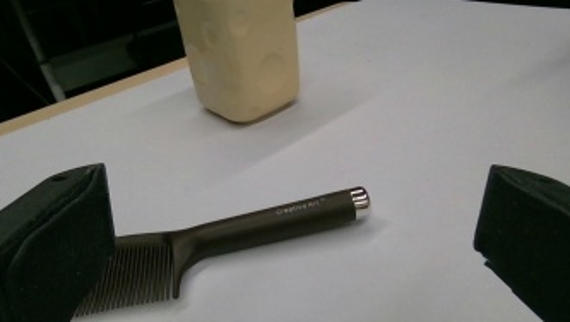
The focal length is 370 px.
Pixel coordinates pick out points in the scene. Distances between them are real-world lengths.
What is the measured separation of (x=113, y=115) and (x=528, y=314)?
0.371 meters

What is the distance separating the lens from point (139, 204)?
0.252 metres

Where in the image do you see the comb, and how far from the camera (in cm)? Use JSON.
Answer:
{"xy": [249, 228], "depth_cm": 20.6}

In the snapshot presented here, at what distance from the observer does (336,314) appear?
0.571 ft

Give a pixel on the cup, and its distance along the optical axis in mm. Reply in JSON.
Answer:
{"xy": [242, 43], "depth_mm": 287}

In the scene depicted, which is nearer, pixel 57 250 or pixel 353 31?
pixel 57 250

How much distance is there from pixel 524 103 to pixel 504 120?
0.037m

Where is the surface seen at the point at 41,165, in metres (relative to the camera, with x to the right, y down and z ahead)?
(-0.206, 0.004, 0.304)

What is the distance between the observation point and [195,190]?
0.260 meters

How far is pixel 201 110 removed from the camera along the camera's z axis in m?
0.364

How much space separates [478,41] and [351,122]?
24.0cm

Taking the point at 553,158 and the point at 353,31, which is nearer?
the point at 553,158

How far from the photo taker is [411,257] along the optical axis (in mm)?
199

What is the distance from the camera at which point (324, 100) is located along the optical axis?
0.358 m

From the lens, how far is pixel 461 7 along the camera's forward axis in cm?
57.3

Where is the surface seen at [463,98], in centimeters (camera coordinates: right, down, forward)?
(15.8, -5.5, 33.9)

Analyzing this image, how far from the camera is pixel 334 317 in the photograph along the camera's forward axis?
0.173 m

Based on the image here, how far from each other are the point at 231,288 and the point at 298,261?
1.53 inches

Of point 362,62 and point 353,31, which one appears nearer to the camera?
point 362,62
